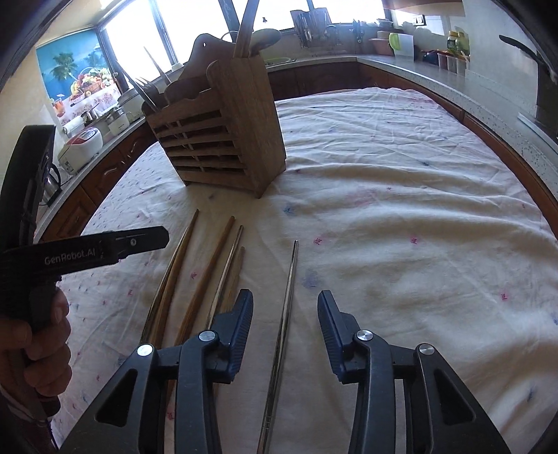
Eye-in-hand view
Point (x=443, y=215) vs point (x=151, y=135): is the first one nearer the camera? True or false? true
I need to know which of point (x=324, y=332) and the single metal chopstick at pixel (x=284, y=314) is farther from the camera. The single metal chopstick at pixel (x=284, y=314) sits farther back.
Can you tell how far point (x=251, y=121) is from the camera? Approximately 16.8 centimetres.
Please compute the straight-line distance between point (x=324, y=332) and the single metal chopstick at pixel (x=284, y=314). Looks like 3.6 centimetres.
What's the distance from my viewpoint to point (x=371, y=111)? Depth: 30.3 centimetres.
What's the camera depth reading for point (x=436, y=235)? Depth: 13.5 centimetres.
So how far away from us is point (x=394, y=211) in this picture? Looks like 15.9 centimetres.
